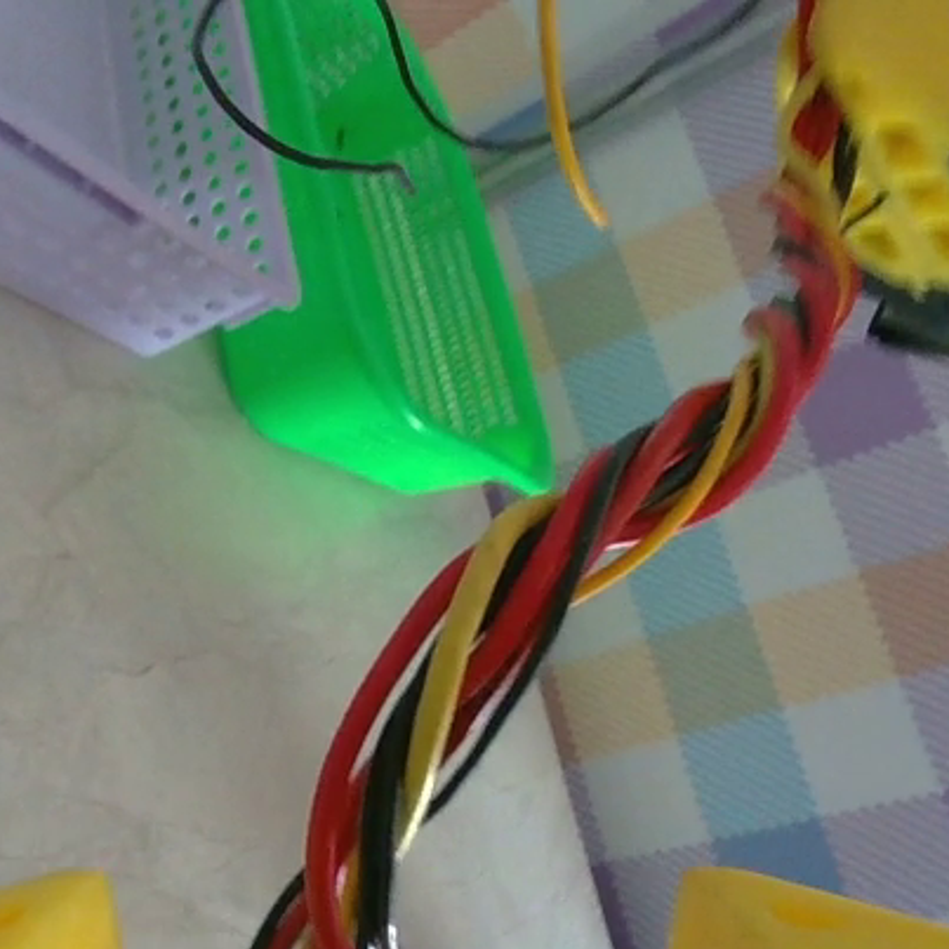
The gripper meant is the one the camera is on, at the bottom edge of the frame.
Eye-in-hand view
Laterally, the white basket located at (41, 140) lies away from the gripper tips by 10.6 cm to the left.
Straight-line range from the fingertips to the green basket located at (392, 377): 34.9 cm.
In the gripper's forward direction, the gap from the tips to the white basket located at (41, 140) measures 24.2 cm.
In the eye-in-hand camera, the up/down gap between the gripper's aim and the white basket located at (41, 140) is 6.7 cm up.
